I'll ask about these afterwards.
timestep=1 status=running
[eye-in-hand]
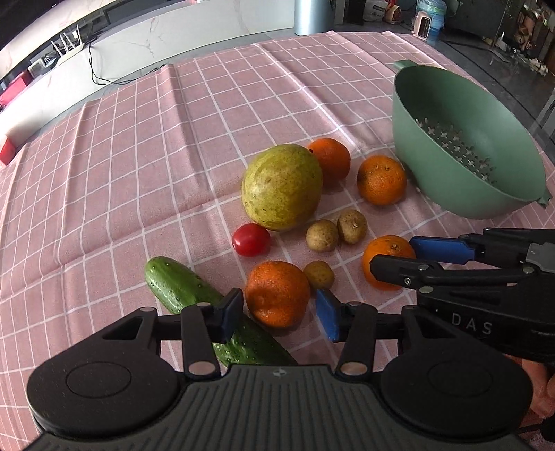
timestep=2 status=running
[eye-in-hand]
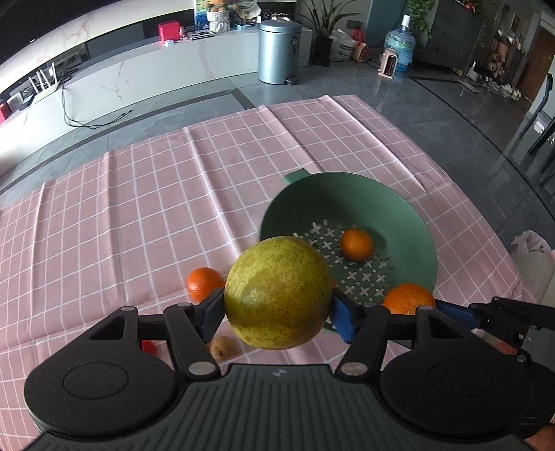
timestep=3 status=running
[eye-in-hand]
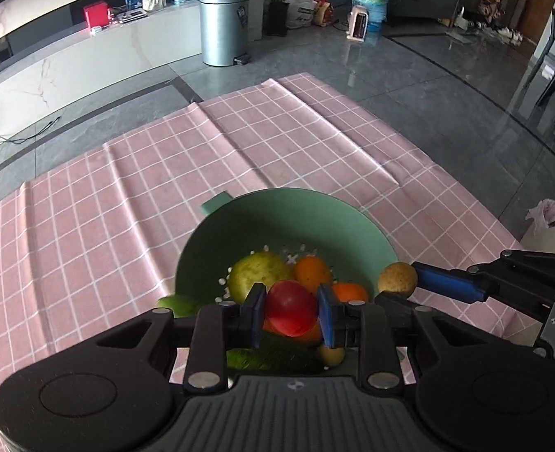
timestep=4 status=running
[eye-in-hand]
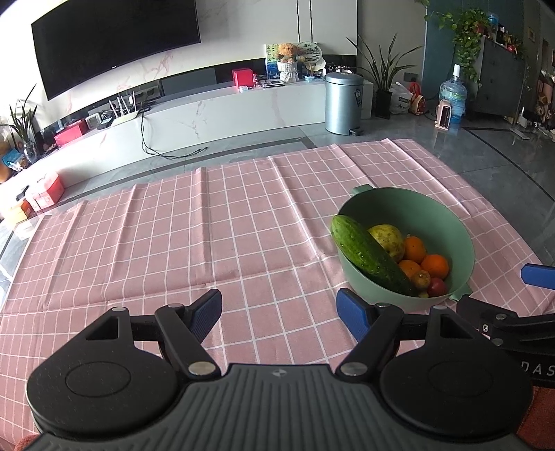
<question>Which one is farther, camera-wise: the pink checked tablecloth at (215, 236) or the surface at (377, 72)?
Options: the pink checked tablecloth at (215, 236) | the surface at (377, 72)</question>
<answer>the surface at (377, 72)</answer>
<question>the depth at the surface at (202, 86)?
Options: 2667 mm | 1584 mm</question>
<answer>1584 mm</answer>
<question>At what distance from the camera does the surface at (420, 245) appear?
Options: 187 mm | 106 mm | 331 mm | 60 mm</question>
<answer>331 mm</answer>
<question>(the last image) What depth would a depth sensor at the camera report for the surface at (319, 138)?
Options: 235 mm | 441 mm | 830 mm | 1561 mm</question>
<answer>1561 mm</answer>
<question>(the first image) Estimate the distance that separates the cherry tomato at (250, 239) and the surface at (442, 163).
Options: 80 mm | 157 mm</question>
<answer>157 mm</answer>
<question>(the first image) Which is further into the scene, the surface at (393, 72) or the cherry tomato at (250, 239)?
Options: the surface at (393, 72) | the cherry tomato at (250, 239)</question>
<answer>the surface at (393, 72)</answer>
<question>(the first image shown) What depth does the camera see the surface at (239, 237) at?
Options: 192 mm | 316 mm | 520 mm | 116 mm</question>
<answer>192 mm</answer>
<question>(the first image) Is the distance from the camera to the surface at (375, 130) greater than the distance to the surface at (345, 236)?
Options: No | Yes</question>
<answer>Yes</answer>
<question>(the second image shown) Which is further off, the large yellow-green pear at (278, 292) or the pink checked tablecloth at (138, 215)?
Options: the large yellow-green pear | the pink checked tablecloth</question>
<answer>the pink checked tablecloth</answer>
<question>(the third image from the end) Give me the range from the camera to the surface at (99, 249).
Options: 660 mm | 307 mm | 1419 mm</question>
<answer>307 mm</answer>
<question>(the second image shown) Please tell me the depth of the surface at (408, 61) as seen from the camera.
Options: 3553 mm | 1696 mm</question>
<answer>1696 mm</answer>
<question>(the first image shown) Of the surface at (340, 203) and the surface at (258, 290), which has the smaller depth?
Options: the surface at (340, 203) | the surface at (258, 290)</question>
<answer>the surface at (258, 290)</answer>
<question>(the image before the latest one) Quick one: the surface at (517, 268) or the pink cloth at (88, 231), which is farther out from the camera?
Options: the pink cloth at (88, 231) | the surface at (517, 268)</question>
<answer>the pink cloth at (88, 231)</answer>
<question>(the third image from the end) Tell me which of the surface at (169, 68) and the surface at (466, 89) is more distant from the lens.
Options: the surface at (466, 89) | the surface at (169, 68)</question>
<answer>the surface at (466, 89)</answer>
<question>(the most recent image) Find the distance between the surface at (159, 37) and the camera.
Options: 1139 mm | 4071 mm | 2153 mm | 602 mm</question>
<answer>1139 mm</answer>
